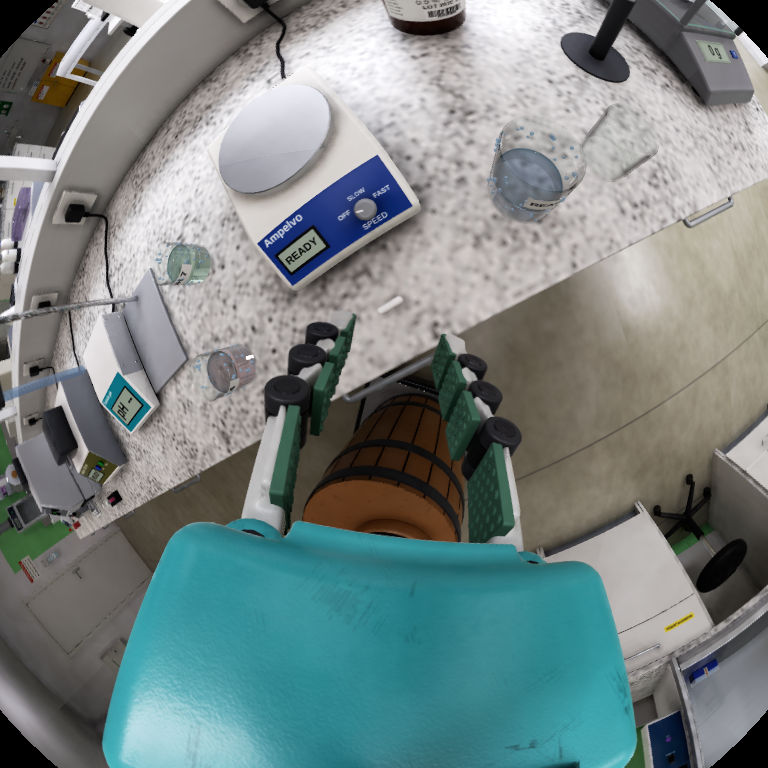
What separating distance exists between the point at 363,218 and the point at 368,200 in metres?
0.017

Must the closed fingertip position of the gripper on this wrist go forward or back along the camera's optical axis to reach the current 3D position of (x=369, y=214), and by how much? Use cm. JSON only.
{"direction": "forward", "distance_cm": 8.3}

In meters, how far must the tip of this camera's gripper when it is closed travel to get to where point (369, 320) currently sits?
0.178

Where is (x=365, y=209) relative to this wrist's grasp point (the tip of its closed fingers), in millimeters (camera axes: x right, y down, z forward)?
(-21, -136, 81)

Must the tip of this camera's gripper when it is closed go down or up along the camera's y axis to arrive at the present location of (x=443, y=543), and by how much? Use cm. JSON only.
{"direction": "down", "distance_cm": 4.2}

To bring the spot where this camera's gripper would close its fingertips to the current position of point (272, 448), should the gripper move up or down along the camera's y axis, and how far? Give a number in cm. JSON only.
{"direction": "down", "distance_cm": 2.9}

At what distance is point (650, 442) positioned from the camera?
105.1 centimetres

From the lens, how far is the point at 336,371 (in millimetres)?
124

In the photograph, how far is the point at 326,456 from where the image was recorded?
146.5 centimetres

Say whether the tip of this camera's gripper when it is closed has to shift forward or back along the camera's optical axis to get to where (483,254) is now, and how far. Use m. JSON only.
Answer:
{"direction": "forward", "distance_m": 0.122}

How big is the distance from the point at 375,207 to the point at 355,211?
18mm

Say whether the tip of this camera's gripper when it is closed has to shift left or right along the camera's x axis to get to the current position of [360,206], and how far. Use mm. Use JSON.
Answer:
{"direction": "left", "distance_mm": 25}

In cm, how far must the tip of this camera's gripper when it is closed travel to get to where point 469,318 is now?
17.2

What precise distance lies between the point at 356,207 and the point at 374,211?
0.62 inches

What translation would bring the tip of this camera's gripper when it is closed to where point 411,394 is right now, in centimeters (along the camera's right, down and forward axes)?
(9.2, 5.0, 91.7)

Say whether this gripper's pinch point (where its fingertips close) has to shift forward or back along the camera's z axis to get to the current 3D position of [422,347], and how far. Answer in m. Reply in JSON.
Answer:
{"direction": "forward", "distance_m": 0.162}

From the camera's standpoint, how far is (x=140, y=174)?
335 millimetres

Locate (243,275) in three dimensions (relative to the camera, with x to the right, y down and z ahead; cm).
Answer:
(-17.7, -13.7, 33.8)

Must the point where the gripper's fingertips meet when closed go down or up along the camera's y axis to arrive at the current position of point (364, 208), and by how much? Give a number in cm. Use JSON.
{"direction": "up", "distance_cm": 13.7}

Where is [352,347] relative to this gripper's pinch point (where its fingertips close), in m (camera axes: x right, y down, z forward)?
(-0.040, -0.027, 0.180)
